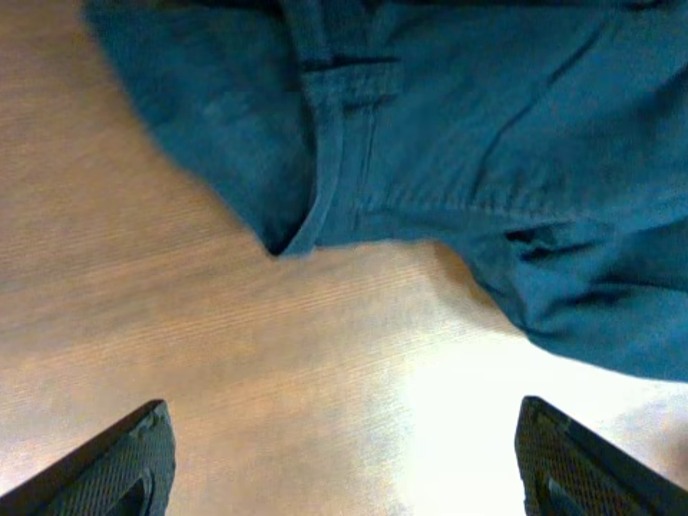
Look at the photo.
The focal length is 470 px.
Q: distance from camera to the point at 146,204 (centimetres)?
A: The camera is 25 centimetres from the point at 146,204.
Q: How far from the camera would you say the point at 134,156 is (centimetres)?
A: The camera is 24 centimetres from the point at 134,156.
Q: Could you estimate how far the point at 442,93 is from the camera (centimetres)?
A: Roughly 19 centimetres from the viewpoint.
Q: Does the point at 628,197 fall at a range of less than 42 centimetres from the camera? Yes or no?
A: yes
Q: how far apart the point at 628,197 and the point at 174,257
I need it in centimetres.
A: 24 centimetres or so.
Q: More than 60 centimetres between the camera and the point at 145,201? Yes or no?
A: no
